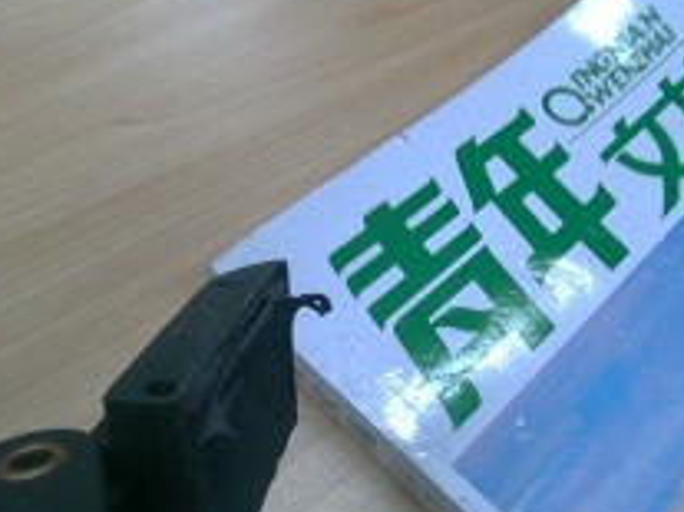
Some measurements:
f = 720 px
what depth is the spot at (384, 431) at
Give it in centimetres. Number only.
15.3
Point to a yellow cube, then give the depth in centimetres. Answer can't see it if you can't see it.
can't see it
Measured from the camera, is the spot at (431, 24) farther than the spot at (226, 140)?
yes
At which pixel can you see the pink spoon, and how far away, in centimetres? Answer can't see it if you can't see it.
can't see it
The magazine seen at (636, 318) — depth, in centimetres? Number only. Answer can't see it if you can't see it.
17.1
